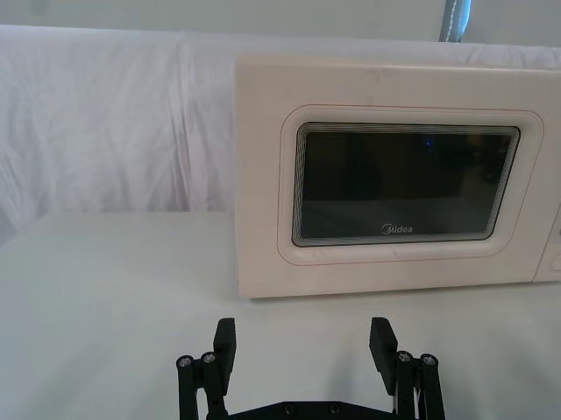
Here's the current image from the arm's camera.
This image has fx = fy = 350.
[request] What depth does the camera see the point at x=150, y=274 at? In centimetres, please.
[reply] 43.7 cm
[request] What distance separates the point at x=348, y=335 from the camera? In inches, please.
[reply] 13.5 in
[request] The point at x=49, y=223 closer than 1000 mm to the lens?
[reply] yes
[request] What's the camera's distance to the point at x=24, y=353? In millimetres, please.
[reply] 314 mm
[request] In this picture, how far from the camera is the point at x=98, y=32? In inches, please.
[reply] 22.9 in
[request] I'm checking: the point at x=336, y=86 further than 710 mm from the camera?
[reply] no
